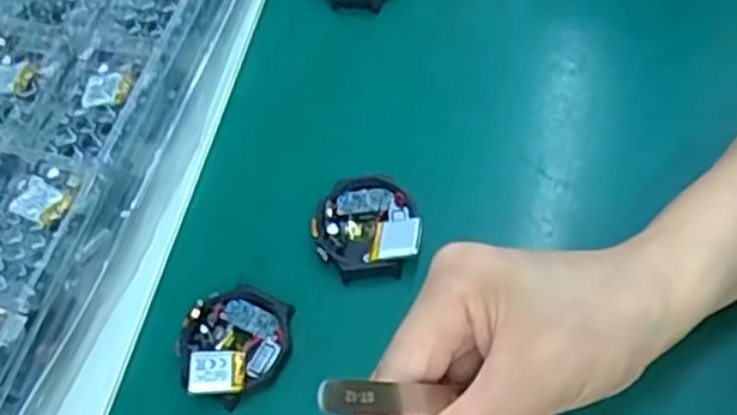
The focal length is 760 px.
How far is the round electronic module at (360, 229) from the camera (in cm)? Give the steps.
Opposite edges: (311, 228), (422, 228)
Physical span ≈ 5.3 cm
Span in pixels = 422 − 311 = 111 px
Depth = focal length × physical span ÷ span in pixels = 760 × 5.3 ÷ 111 = 36.3 cm
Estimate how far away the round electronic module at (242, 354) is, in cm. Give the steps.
Opposite edges: (232, 288), (232, 409)
Physical span ≈ 5.5 cm
Span in pixels = 409 − 288 = 121 px
Depth = focal length × physical span ÷ span in pixels = 760 × 5.5 ÷ 121 = 34.5 cm
